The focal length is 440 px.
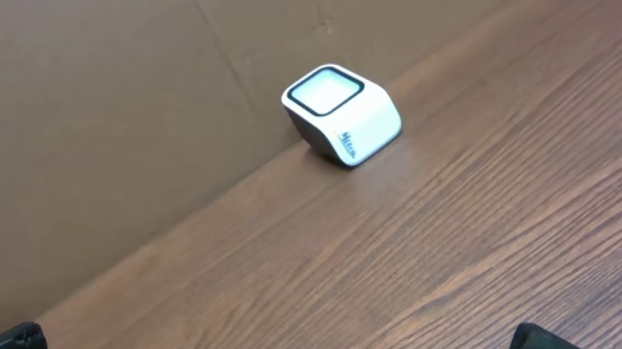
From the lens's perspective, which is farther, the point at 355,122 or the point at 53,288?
the point at 53,288

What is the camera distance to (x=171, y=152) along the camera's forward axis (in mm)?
605

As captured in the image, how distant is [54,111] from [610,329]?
59.2 centimetres

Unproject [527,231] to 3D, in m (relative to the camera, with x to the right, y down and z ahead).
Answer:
(0.153, 0.041, 0.324)

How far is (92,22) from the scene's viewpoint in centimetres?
52.5

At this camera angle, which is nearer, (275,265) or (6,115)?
(275,265)

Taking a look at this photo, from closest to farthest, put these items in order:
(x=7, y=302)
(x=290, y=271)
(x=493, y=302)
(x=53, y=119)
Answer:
1. (x=493, y=302)
2. (x=290, y=271)
3. (x=53, y=119)
4. (x=7, y=302)

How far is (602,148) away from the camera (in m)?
0.362

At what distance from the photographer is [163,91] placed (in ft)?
1.897

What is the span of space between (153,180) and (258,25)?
0.259m

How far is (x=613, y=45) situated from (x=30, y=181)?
2.286 feet

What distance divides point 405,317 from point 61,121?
0.485 meters

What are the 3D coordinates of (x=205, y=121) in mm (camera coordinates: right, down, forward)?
(-149, -75, 609)

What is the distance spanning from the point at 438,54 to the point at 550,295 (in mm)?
484

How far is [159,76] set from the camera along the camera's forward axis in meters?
0.571

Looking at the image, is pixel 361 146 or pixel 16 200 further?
pixel 16 200

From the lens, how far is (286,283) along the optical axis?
39.7 centimetres

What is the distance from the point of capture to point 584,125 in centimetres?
39.4

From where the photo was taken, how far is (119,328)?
18.12 inches

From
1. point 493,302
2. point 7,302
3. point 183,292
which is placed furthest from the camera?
point 7,302

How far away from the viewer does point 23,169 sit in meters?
0.543

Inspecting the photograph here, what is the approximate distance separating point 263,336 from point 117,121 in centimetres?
36.9

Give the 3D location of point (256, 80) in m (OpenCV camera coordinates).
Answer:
(-0.077, -0.132, 0.619)
